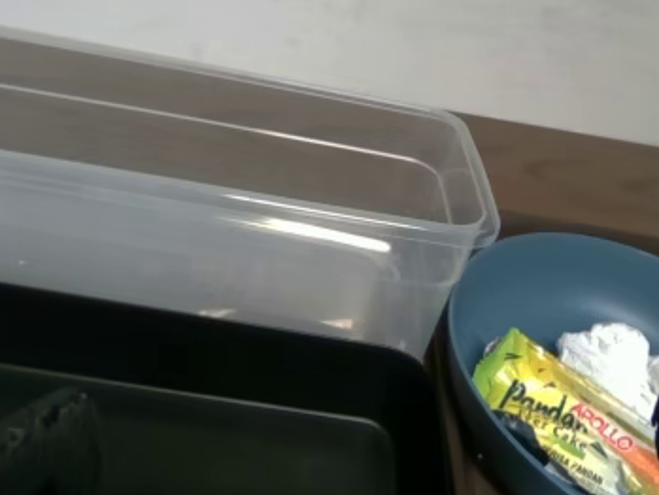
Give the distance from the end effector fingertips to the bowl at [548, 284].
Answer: It measures 29.7cm.
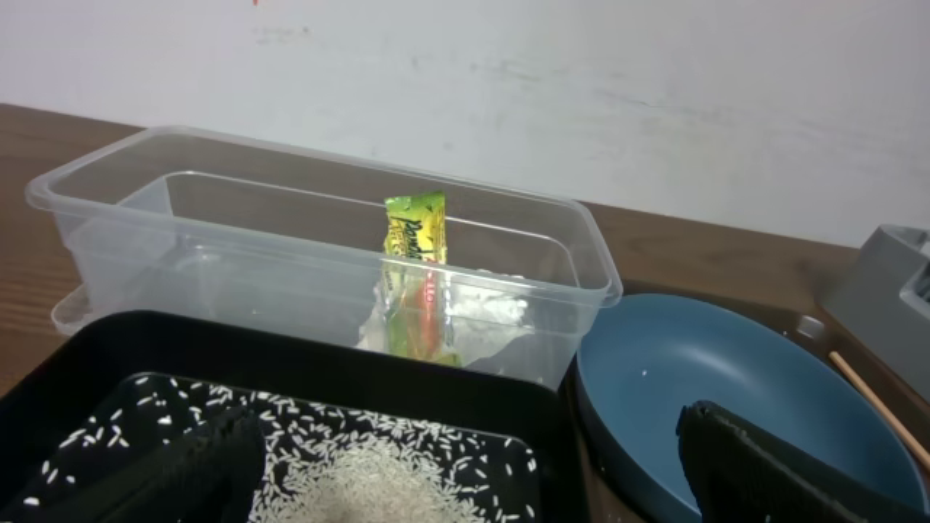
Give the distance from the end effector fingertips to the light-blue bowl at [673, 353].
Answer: It measures 31.9cm.
